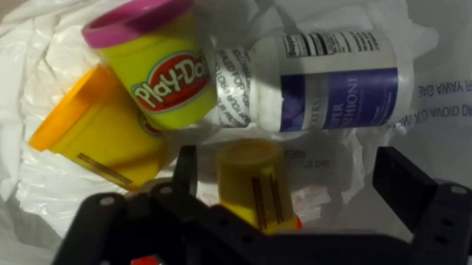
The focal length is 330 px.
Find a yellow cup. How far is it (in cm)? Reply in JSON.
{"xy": [142, 36], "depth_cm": 13.0}
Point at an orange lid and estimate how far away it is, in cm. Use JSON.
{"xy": [85, 93], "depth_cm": 14.7}
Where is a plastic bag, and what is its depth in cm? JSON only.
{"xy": [17, 2], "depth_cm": 15.8}
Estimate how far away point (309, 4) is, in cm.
15.4
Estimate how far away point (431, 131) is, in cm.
16.4
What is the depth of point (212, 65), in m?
0.17
